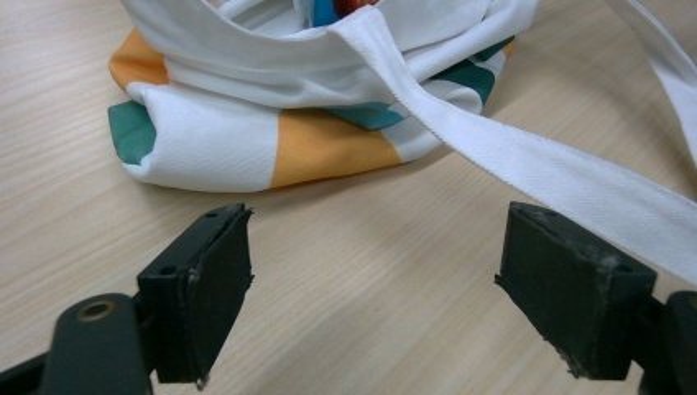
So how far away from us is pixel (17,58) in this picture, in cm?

Depth: 22.6 cm.

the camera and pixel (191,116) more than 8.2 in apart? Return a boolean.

False

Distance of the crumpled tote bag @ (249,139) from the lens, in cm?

Estimated at 15.8 cm.

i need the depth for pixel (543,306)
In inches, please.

3.2 in.

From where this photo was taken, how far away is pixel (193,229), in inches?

Maybe 3.2 in.

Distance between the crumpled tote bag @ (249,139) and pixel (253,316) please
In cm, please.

Roughly 7.5 cm in a straight line.

